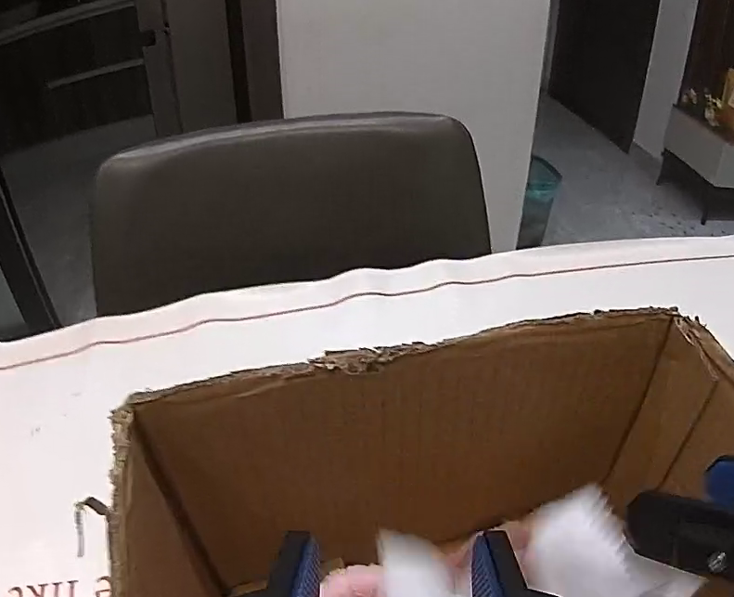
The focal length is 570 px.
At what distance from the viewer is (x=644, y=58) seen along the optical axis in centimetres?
235.4

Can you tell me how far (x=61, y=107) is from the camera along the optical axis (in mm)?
2762

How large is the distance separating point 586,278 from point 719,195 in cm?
206.1

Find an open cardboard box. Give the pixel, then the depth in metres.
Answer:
(403, 422), 0.222 metres

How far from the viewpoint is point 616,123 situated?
8.857 feet

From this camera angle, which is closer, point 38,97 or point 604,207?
point 604,207

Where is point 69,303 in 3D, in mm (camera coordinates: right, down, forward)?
(-972, -20, 1693)

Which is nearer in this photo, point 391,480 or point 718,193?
point 391,480

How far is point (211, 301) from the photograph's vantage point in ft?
1.549

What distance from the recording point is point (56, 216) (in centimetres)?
217.2

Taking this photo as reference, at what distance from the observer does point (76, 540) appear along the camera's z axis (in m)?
0.296

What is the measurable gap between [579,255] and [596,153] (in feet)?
7.792

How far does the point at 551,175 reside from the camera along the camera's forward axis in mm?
1764

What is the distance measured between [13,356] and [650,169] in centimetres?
269.1

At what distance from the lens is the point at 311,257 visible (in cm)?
52.6

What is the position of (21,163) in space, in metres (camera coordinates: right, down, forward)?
(-1.917, -0.836, 2.730)

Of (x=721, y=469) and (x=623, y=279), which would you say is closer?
(x=721, y=469)

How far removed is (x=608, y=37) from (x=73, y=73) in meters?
2.823
